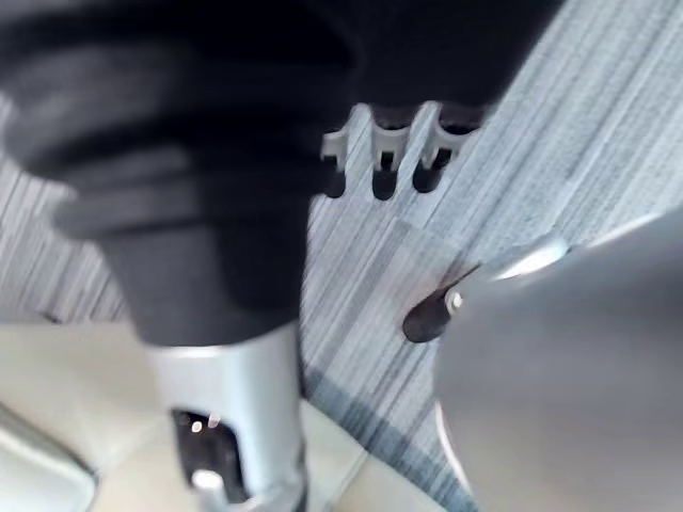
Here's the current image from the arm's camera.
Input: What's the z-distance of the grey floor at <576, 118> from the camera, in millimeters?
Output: 492 millimeters.
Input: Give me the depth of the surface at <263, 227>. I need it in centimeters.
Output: 4.6 centimeters.
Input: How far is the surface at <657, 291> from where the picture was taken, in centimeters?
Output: 6.5 centimeters.
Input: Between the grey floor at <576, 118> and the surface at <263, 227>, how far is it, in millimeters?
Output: 632 millimeters.
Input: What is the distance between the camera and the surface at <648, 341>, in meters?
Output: 0.061 meters.
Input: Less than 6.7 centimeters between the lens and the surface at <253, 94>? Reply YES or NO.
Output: YES.
